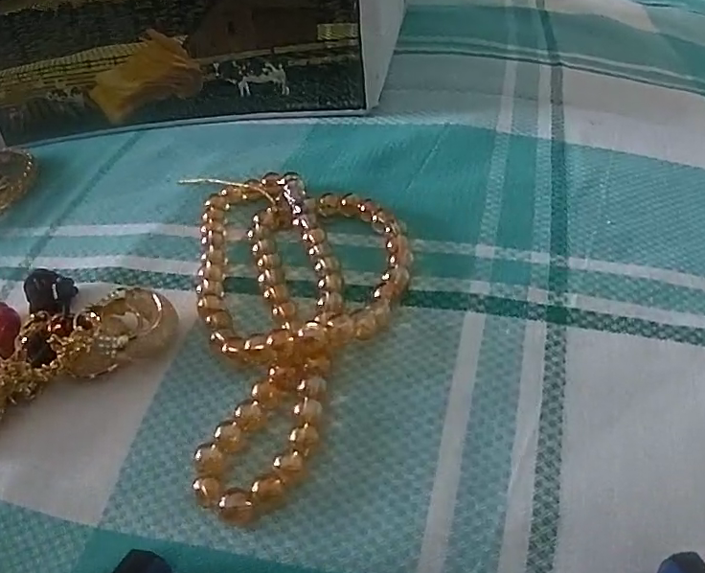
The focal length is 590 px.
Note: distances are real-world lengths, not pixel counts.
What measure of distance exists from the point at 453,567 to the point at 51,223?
188 mm

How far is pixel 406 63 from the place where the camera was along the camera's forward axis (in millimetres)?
275

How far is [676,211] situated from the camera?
18.4cm

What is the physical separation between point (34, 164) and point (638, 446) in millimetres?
254

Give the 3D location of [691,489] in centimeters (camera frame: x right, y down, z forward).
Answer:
(7.6, 4.4, 11.1)

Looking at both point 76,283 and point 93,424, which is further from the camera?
point 76,283

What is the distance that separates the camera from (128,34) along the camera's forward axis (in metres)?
0.217

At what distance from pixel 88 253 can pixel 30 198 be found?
0.062 m

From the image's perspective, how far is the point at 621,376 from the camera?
136mm

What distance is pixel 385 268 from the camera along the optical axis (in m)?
0.170

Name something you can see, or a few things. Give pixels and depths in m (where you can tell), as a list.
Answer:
- open cardboard box [171, 27]: 0.214 m
- amber bead necklace [282, 391]

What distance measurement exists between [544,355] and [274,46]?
0.521ft

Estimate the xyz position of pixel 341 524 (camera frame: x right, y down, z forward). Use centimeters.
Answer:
(-0.3, 4.9, 11.5)

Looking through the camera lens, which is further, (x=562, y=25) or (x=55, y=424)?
(x=562, y=25)

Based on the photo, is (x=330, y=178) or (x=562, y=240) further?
(x=330, y=178)

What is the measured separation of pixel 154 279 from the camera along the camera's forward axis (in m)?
0.176

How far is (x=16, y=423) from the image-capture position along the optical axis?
13.9 centimetres

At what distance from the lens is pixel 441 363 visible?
143 mm
